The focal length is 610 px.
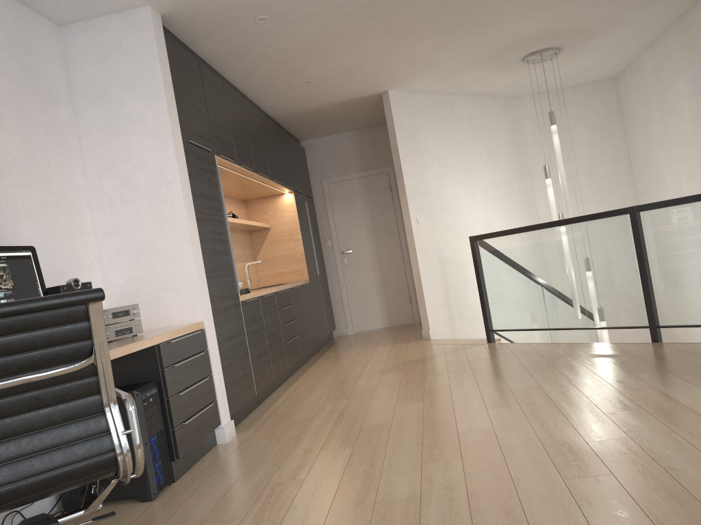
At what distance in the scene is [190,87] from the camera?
417cm

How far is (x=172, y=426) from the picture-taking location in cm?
307

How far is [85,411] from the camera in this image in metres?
1.77

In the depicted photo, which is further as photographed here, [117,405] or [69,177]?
[69,177]

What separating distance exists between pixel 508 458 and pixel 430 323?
3.89 metres

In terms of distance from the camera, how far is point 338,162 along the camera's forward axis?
8177 mm

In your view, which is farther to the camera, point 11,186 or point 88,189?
point 88,189

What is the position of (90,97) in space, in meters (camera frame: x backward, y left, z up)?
(-3.75, 1.61, 1.02)

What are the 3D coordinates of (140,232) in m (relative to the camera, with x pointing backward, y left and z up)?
(-3.72, 1.29, 0.19)

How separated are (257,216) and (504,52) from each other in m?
3.21

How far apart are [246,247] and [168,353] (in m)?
3.76

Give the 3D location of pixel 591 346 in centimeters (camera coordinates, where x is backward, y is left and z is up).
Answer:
(-466, -185, -64)

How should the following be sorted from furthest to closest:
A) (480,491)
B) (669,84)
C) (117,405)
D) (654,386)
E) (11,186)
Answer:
1. (669,84)
2. (654,386)
3. (11,186)
4. (480,491)
5. (117,405)

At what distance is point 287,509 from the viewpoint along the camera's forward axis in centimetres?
246

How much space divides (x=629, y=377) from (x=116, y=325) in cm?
292

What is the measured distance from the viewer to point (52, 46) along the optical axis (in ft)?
12.0

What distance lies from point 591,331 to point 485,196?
195 cm

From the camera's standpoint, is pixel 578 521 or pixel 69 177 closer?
pixel 578 521

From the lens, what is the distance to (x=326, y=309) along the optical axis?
780 centimetres

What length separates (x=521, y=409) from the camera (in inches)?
130

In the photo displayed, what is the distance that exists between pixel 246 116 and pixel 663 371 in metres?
3.92

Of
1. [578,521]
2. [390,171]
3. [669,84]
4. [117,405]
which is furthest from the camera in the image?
[390,171]

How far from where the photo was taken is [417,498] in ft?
7.68
